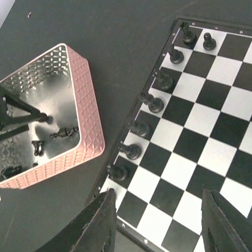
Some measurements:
Gripper needs to go left or right to reach the board at column 245, row 133?
right

What's the approach-axis offset to the board at column 245, row 133 from the fingertips?
5.7 in

